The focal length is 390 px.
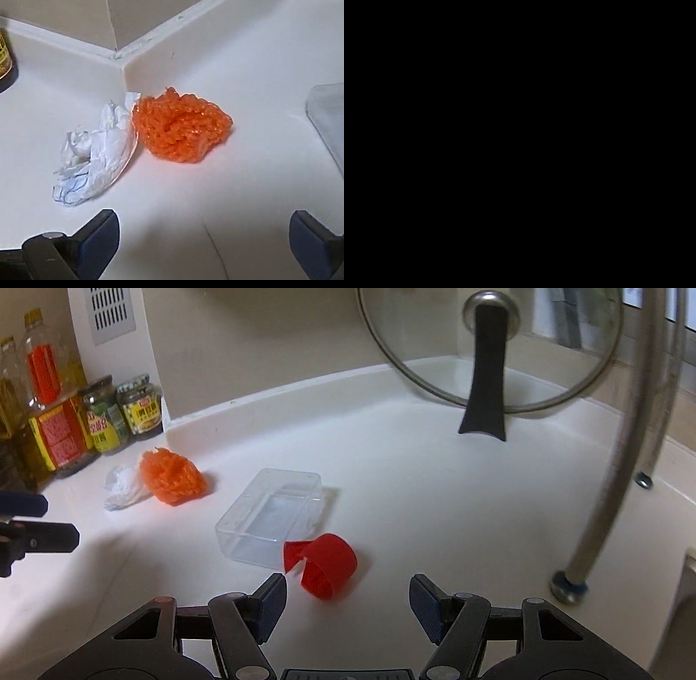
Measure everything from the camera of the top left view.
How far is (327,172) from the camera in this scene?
0.867 feet

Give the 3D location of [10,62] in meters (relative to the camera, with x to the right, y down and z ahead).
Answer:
(-0.182, -0.085, 0.406)

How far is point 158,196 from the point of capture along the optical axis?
27.0 cm

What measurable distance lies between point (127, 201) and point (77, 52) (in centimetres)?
14.3

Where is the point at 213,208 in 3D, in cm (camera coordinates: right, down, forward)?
(2.7, 4.5, 25.7)

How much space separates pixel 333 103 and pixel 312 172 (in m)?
0.08

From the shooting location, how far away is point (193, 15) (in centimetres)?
35.5

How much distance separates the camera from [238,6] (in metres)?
0.40

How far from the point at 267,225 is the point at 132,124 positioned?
0.12m

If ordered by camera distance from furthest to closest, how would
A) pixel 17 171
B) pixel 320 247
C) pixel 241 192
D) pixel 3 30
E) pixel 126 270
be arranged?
pixel 3 30, pixel 17 171, pixel 241 192, pixel 126 270, pixel 320 247

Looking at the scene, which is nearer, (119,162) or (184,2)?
(119,162)

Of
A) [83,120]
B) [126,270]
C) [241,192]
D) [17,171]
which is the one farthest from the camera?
[83,120]

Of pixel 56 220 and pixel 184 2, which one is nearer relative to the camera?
pixel 56 220

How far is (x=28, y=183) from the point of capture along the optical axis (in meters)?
0.29

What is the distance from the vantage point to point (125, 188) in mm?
278

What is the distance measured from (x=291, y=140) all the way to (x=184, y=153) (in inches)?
3.39

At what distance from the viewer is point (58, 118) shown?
0.35 meters

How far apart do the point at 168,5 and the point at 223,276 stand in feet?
0.77

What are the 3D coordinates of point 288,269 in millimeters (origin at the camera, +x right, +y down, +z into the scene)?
(67, 77, 214)

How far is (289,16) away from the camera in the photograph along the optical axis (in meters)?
0.46

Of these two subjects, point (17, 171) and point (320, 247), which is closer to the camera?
point (320, 247)

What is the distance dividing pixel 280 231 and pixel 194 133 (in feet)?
0.29

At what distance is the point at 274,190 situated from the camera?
0.26 meters
